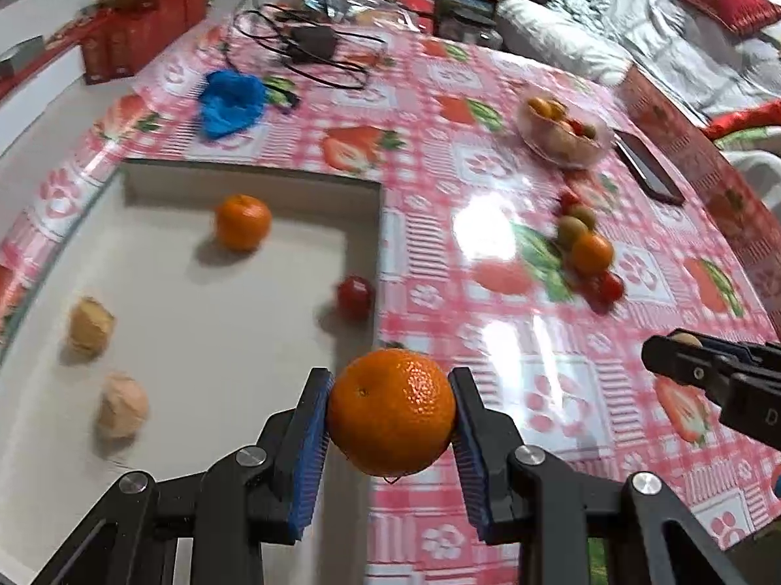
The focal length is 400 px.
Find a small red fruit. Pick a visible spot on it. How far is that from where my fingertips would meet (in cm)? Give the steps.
Where the fingertips would meet: at (387, 383), depth ≈ 13.1 cm
Small red fruit: at (354, 296), depth ≈ 22.0 cm
Forward = object depth − fingertip depth = 22.0 − 13.1 = 8.9 cm
Right of the fingertips ≈ -1.8 cm
Down from the fingertips ≈ -2.5 cm
Distance = √(forward² + right² + down²) = √(8.9² + (-1.8)² + (-2.5)²) = 9.4 cm
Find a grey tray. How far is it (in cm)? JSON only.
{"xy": [242, 344], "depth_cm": 20.8}
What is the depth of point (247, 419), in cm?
18.2
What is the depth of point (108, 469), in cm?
14.6
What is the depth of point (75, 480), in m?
0.136
